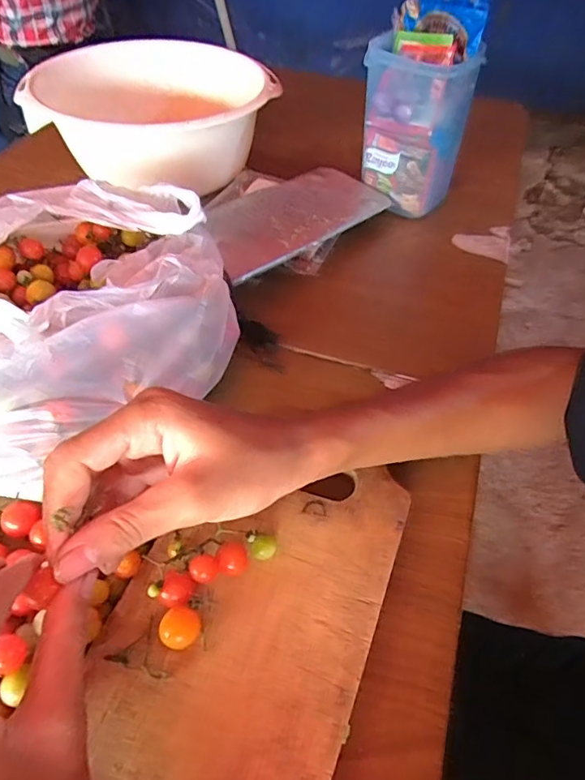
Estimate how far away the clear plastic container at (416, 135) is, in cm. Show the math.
Endpoints: (482, 44), (392, 211)
True span ≈ 19.9 cm
Span in pixels = √((482 - 392)² + (211 - 44)²) = 190 px
Focal length ≈ 510 px
Distance from the camera = focal length × true span / span in pixels = 510 × 19.9 / 190 = 53.4 cm
